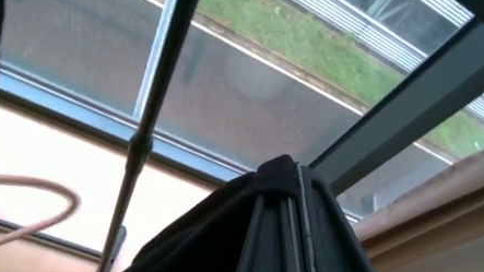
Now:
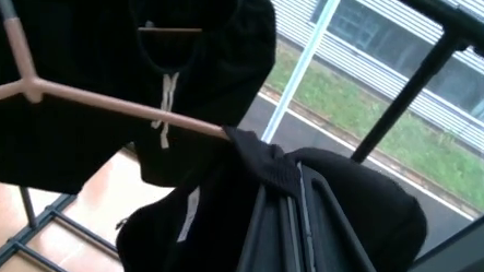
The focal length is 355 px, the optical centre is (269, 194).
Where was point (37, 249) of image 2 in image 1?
out of view
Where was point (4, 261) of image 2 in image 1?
out of view
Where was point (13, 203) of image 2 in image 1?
out of view
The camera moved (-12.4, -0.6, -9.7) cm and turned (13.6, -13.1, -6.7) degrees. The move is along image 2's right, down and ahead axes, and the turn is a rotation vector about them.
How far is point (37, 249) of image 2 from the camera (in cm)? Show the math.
Match in image 1: out of view, so can't triangulate
Estimated depth ≈ 115.3 cm
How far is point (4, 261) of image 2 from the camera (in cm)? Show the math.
Match in image 1: out of view, so can't triangulate
Estimated depth ≈ 109.9 cm
